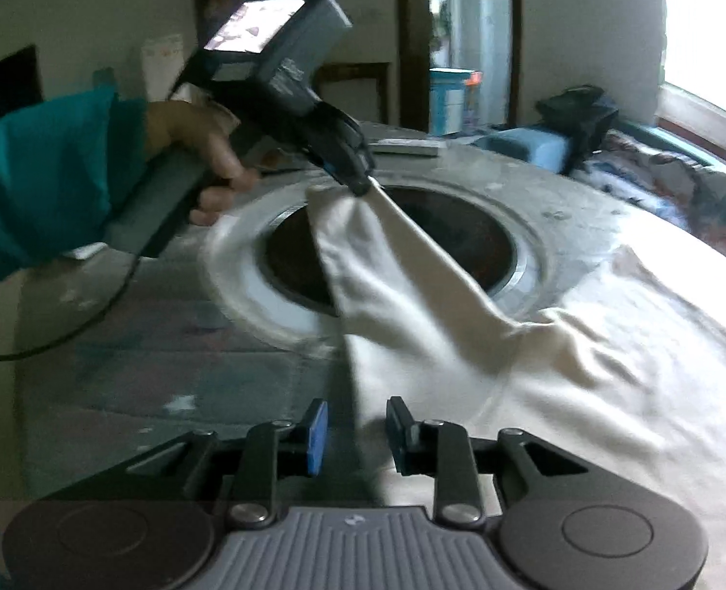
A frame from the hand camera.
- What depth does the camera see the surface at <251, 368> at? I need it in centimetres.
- 19.4 cm
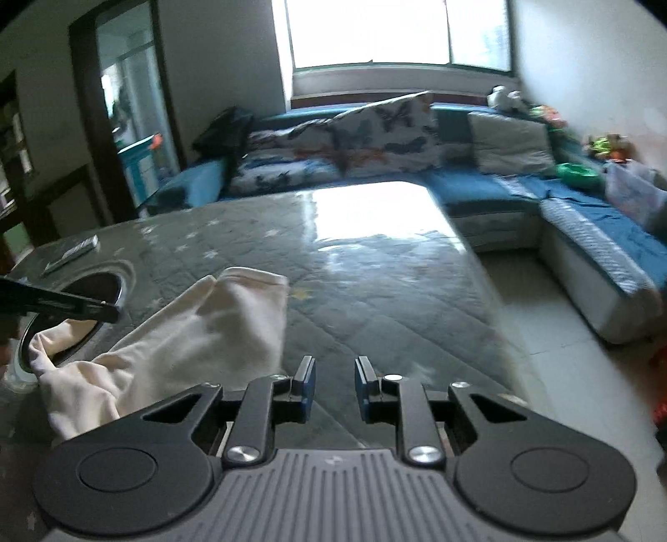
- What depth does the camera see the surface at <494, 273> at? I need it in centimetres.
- 137.3 cm
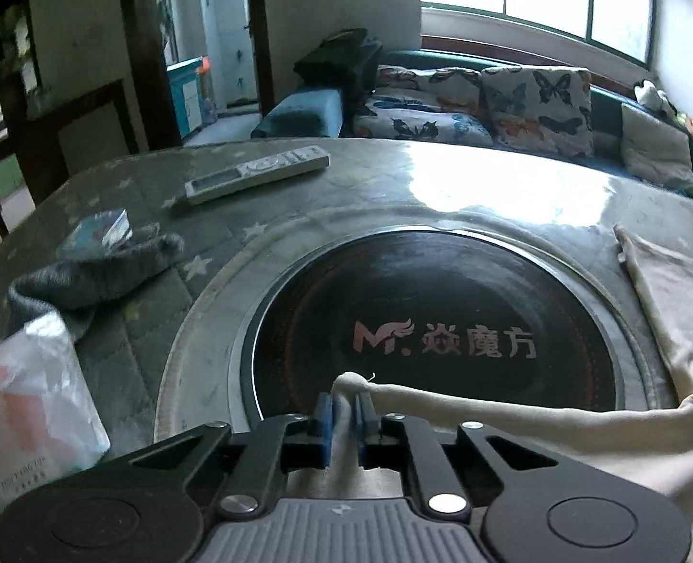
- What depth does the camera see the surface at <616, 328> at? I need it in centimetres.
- 20.7 cm
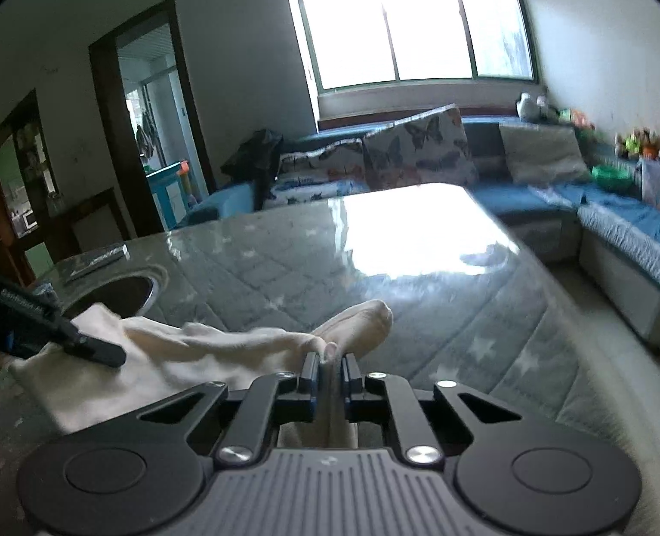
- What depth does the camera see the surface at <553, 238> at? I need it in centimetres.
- 124.6 cm
